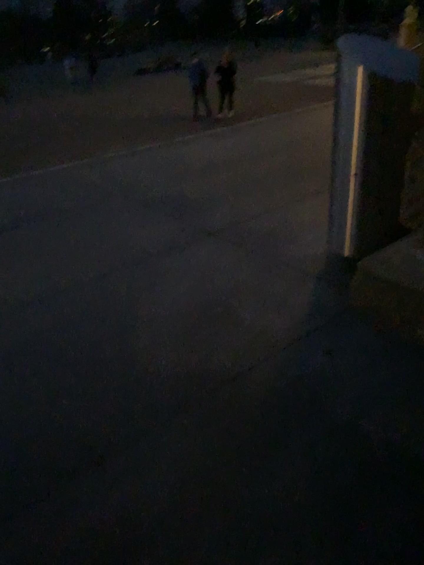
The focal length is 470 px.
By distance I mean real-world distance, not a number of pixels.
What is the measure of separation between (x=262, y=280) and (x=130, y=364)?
98cm

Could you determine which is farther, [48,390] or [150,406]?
[48,390]

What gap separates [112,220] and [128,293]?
124 cm

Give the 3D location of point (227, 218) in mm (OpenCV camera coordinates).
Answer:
(129, -454, 3688)

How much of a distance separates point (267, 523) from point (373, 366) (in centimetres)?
88

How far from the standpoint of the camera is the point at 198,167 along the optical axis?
4.97 metres

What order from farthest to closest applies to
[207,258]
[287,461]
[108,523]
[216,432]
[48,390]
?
[207,258] > [48,390] > [216,432] > [287,461] > [108,523]

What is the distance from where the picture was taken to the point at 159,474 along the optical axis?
1660 millimetres

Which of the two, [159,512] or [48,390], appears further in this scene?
[48,390]

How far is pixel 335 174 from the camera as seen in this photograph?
2.84 metres

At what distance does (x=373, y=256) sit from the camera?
2.41m

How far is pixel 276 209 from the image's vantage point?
3770mm

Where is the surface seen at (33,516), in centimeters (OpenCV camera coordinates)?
(-59, 80, 156)

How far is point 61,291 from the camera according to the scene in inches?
113

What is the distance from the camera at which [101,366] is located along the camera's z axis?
221 cm

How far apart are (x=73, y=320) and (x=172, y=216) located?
4.95 ft

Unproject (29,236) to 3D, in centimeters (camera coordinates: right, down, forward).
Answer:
(-144, -32, 371)

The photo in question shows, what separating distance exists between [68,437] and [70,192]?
3.20 meters

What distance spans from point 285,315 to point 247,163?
113 inches

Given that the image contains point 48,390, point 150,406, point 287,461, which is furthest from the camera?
point 48,390

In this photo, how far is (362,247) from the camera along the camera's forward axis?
2846mm

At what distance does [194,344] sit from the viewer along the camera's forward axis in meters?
2.31

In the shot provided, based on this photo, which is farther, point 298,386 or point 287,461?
point 298,386
